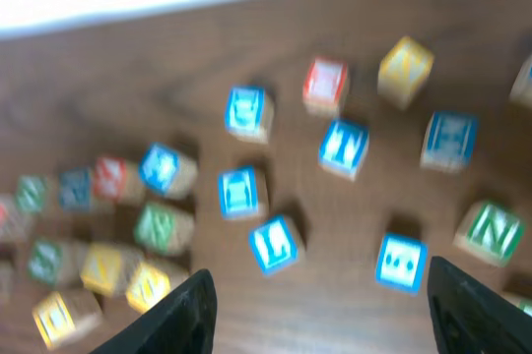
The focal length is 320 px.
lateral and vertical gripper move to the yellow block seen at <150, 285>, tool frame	12.7 cm to the left, 11.0 cm down
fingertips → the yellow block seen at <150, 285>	20.5 cm
